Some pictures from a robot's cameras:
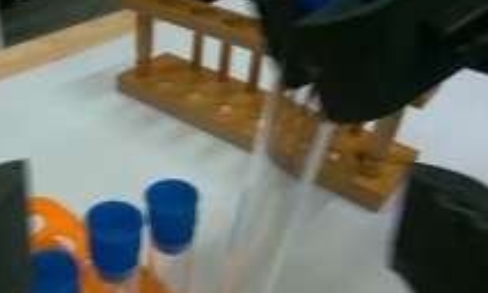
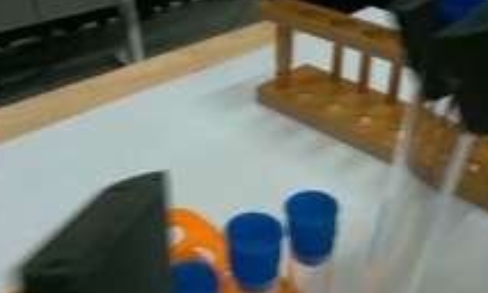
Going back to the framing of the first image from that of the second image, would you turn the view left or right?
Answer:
right
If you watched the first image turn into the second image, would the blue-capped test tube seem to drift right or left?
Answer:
right
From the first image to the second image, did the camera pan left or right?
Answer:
left
